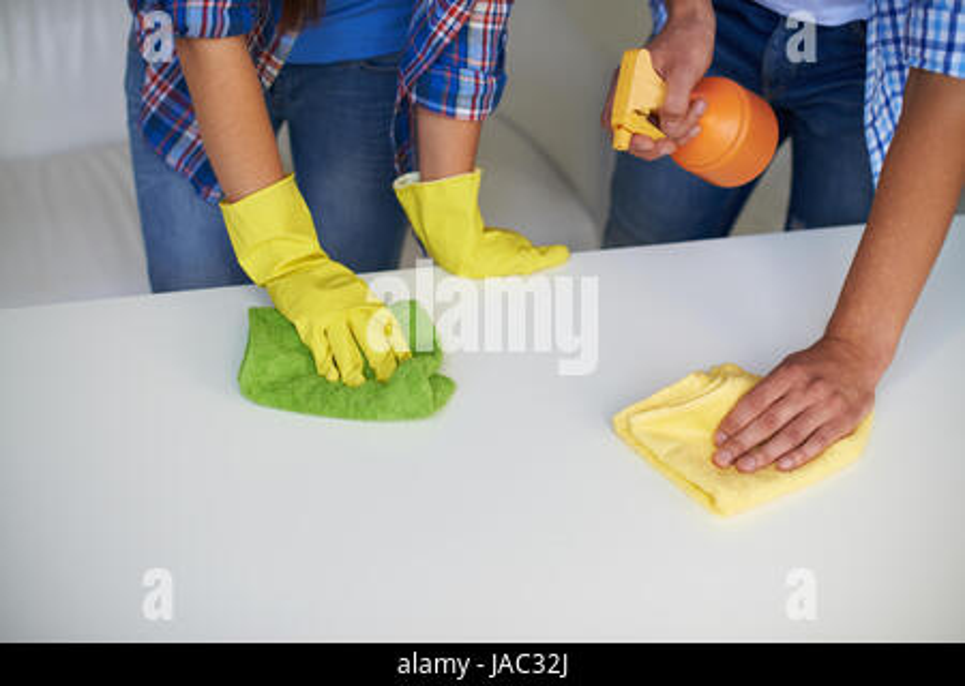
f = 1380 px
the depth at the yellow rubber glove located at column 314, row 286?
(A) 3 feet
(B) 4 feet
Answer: B
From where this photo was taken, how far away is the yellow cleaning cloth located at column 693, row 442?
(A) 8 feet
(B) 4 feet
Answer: B
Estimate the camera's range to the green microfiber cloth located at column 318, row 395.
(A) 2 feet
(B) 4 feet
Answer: B
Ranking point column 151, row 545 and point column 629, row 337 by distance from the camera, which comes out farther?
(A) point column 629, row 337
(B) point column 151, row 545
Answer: A
